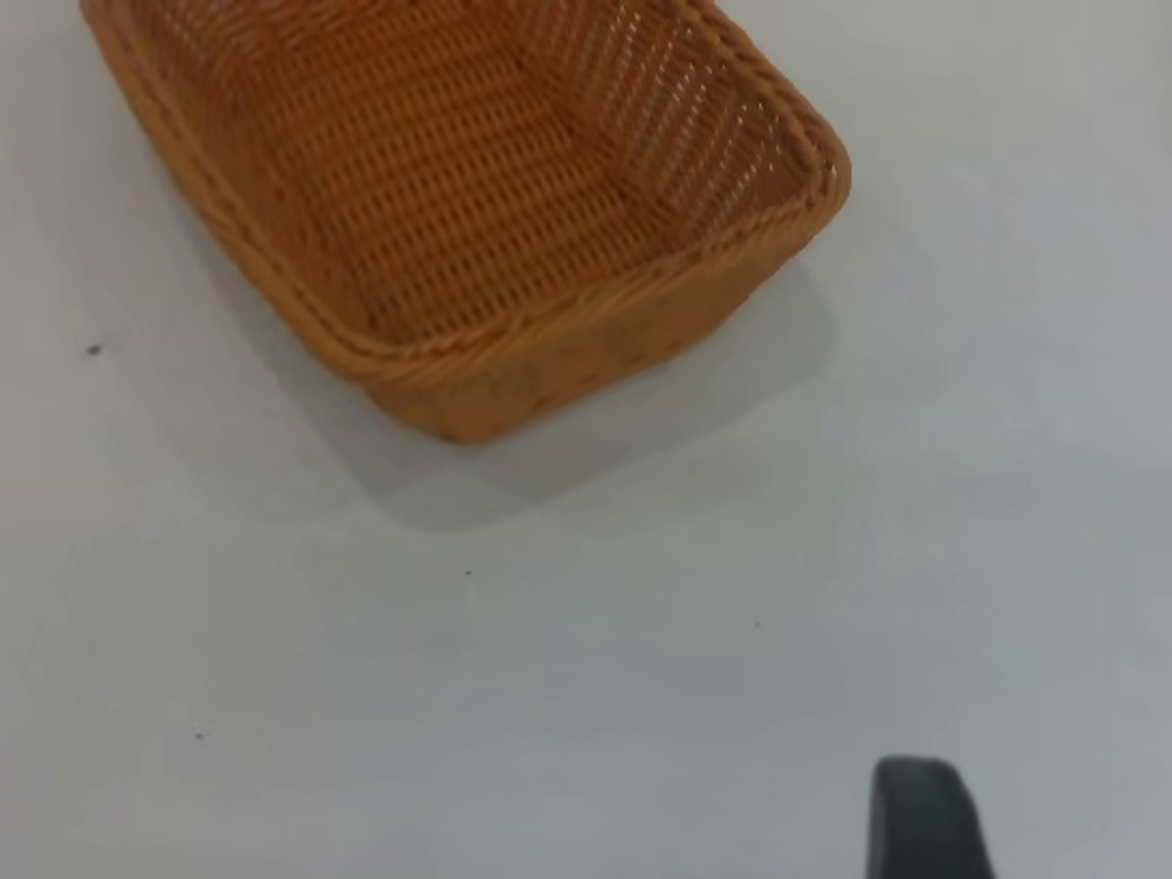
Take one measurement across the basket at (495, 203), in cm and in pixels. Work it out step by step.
Physical span ≈ 20.3 cm
Edge pixels: (205, 221), (829, 221)
Span in pixels = 829 - 205 = 624 px
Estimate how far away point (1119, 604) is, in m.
0.471
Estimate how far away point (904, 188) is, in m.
0.566
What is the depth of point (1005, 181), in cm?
57.1
